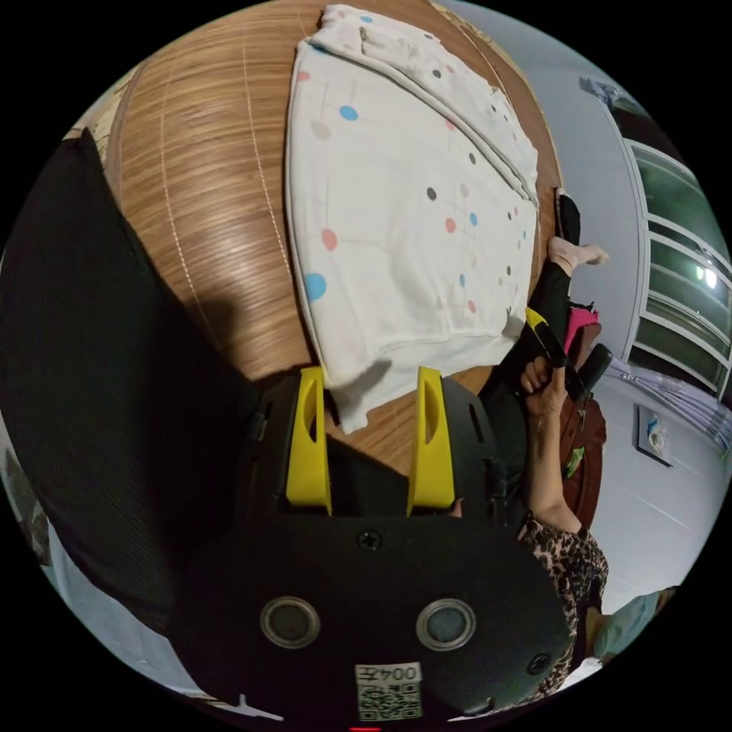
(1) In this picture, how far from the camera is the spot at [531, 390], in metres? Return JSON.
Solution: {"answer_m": 0.500}
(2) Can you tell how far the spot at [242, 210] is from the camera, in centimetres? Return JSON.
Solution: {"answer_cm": 14.9}
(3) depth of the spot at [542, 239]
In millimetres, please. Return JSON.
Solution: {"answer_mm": 555}
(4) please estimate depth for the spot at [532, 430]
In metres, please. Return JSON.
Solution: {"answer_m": 0.513}
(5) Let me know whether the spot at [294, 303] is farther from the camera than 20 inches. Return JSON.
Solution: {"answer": false}
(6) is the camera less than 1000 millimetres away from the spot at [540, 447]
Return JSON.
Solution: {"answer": true}
